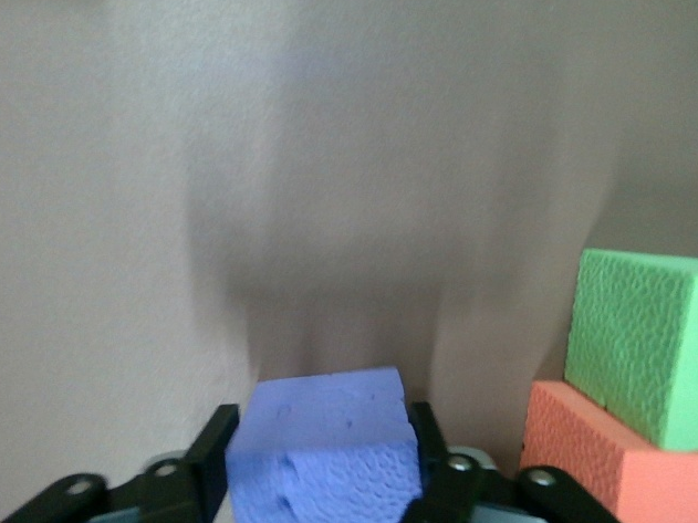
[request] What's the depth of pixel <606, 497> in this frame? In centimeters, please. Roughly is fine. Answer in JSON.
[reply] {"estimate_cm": 14}
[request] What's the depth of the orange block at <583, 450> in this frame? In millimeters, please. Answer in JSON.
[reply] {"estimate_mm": 154}
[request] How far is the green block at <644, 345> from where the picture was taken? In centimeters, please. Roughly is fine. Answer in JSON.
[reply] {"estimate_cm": 15}
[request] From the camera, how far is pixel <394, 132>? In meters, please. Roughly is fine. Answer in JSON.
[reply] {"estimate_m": 0.17}
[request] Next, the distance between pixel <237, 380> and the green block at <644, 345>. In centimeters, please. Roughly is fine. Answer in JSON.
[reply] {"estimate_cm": 15}
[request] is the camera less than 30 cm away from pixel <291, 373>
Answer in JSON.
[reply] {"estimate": true}
